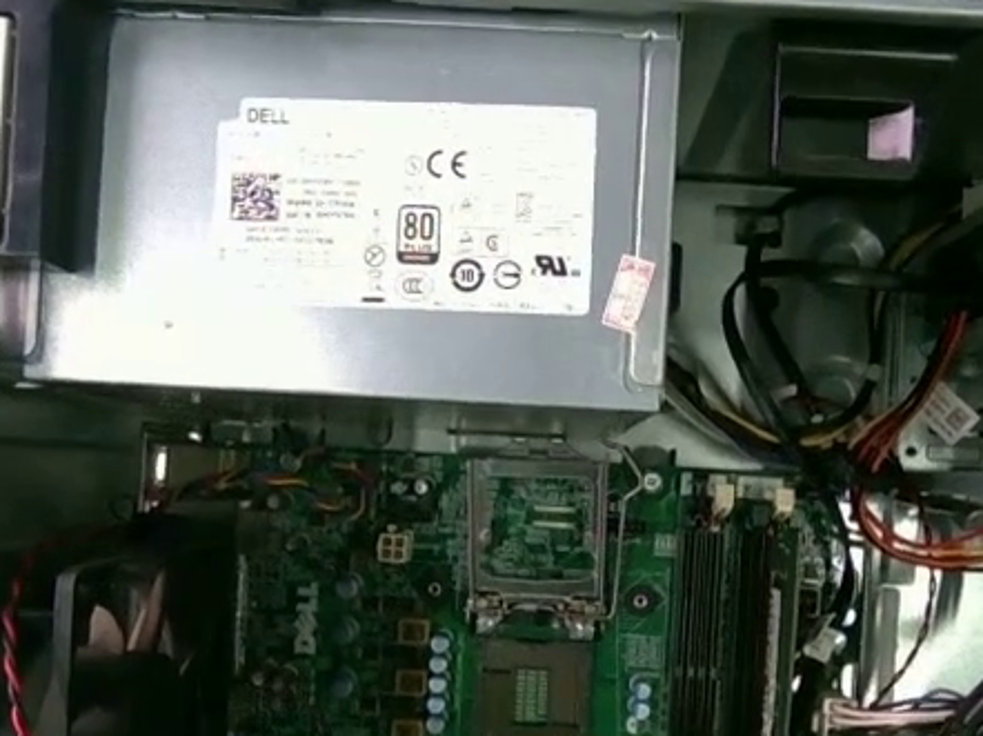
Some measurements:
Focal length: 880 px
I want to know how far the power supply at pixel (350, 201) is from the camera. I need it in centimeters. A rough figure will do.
Approximately 18 cm.

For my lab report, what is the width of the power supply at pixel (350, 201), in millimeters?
It measures about 78 mm.

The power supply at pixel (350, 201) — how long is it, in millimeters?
Best guess, 117 mm.

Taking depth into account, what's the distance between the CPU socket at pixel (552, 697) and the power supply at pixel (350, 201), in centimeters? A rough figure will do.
approx 20 cm

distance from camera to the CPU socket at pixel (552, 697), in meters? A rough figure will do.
The depth is 0.32 m.

